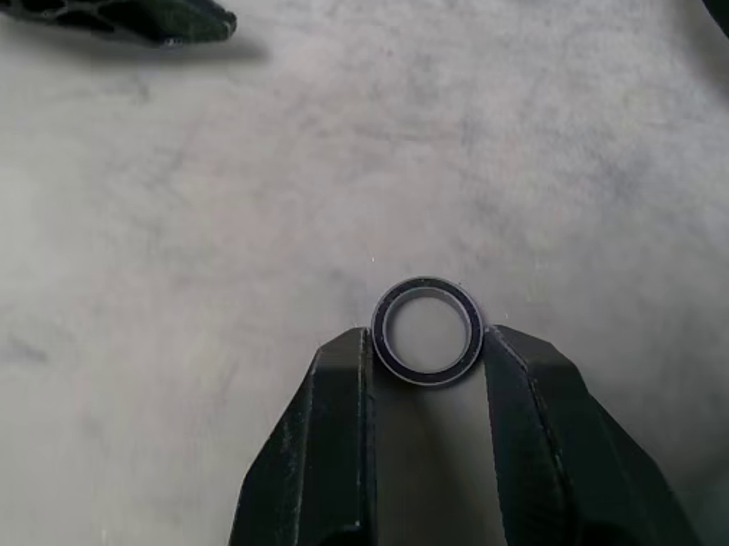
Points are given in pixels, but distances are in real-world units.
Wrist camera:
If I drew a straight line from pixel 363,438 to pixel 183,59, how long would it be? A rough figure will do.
Around 10 cm.
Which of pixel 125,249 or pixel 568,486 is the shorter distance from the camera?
pixel 568,486
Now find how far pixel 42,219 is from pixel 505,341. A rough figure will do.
About 9 cm, straight-line.
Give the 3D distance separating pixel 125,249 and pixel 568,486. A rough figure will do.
It's about 9 cm.
